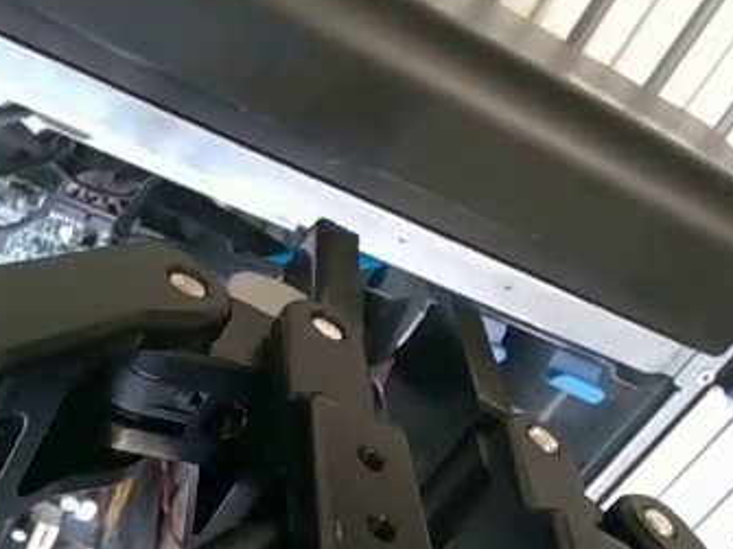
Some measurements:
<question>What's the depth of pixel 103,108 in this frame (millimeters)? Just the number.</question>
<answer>166</answer>
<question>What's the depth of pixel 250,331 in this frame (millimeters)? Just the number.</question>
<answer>122</answer>
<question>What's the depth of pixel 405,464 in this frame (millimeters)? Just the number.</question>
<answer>96</answer>
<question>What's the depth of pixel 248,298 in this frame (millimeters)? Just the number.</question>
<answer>130</answer>
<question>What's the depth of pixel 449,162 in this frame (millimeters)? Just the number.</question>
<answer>179</answer>
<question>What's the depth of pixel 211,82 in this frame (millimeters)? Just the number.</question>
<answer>164</answer>
